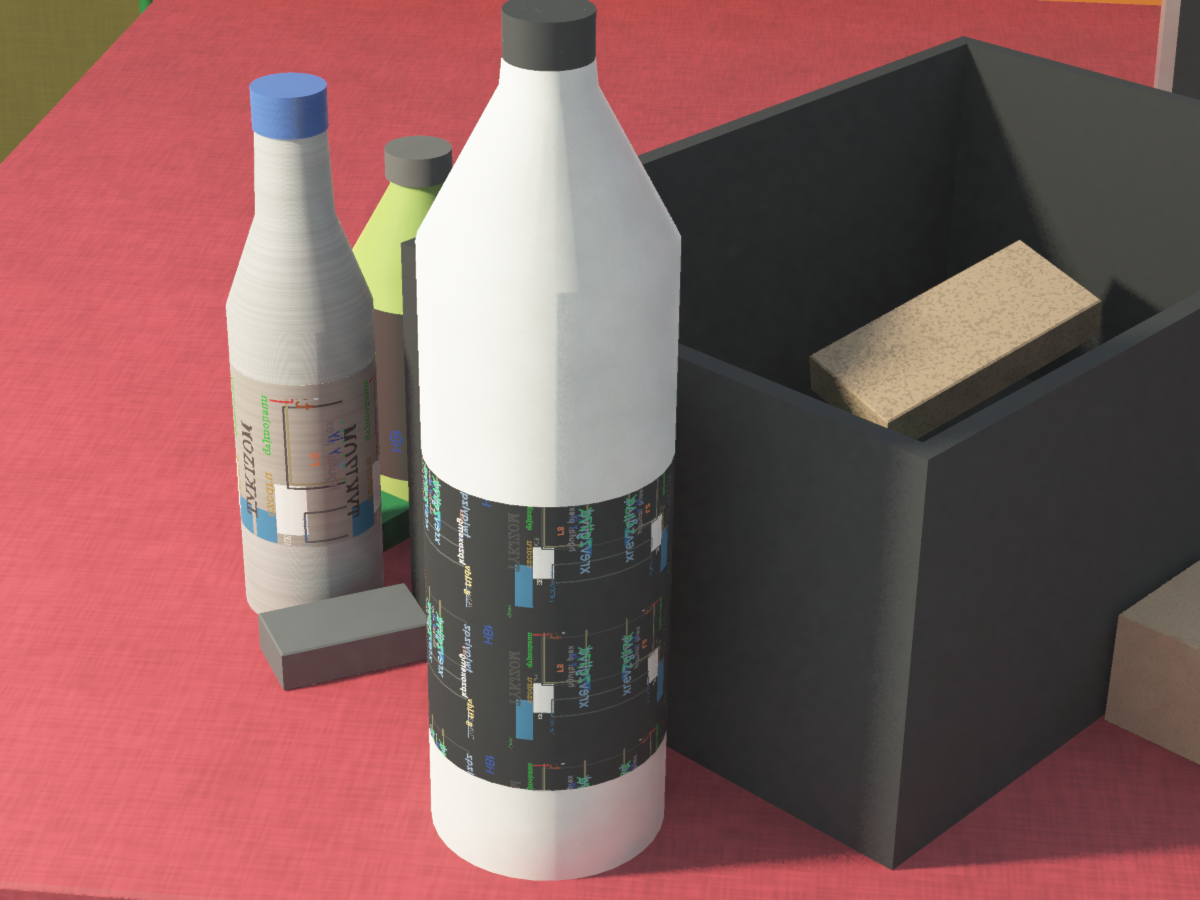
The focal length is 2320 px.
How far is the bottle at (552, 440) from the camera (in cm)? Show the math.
Real size ≈ 8.6 cm
Opposite edges: (421, 440), (674, 440)
Size in the image = 674 − 421 = 253 px
Depth = focal length × real size ÷ size in the image = 2320 × 8.6 ÷ 253 = 78.9 cm
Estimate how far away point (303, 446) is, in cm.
94.8
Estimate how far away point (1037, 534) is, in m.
0.843
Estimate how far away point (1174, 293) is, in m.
1.123
